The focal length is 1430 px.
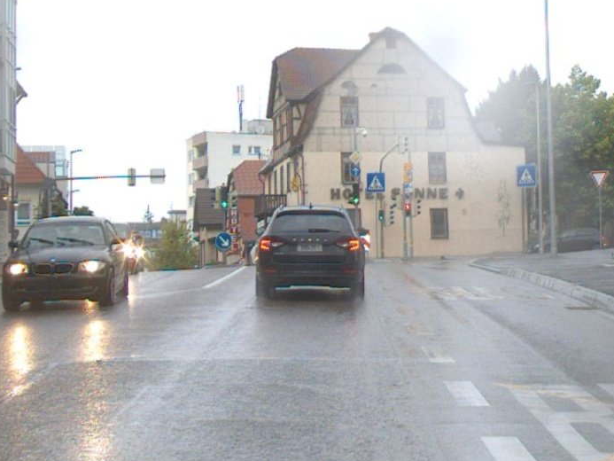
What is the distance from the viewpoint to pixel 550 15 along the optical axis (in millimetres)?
51765

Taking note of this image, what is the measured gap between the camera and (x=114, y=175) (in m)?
78.5

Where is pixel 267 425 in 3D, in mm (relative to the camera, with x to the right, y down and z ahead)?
(-264, 1244, 9688)

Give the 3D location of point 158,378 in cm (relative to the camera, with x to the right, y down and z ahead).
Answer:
(-126, 120, 1235)

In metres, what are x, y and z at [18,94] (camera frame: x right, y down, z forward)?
(-9.38, -4.25, 47.25)

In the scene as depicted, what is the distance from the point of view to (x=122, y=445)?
8.97 m

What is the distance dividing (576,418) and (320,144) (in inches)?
2760

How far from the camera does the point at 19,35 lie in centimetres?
4703

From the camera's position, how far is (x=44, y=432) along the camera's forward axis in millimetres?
9624

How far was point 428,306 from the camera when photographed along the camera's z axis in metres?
55.4

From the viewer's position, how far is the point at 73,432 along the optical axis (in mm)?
9779

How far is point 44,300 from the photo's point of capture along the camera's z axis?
75.4 ft

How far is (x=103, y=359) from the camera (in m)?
14.0
